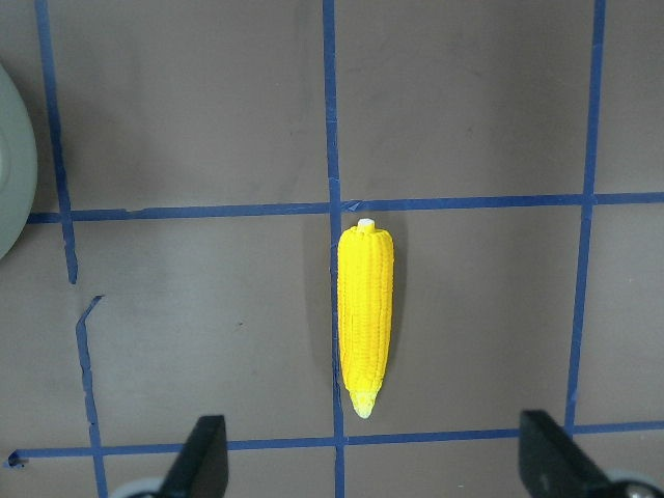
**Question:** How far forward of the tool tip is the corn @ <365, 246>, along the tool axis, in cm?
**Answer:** around 24.9 centimetres

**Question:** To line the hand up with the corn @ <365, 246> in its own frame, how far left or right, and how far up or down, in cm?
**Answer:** right by 1.2 centimetres; up by 3.6 centimetres

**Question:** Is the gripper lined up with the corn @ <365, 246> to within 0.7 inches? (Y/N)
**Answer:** N

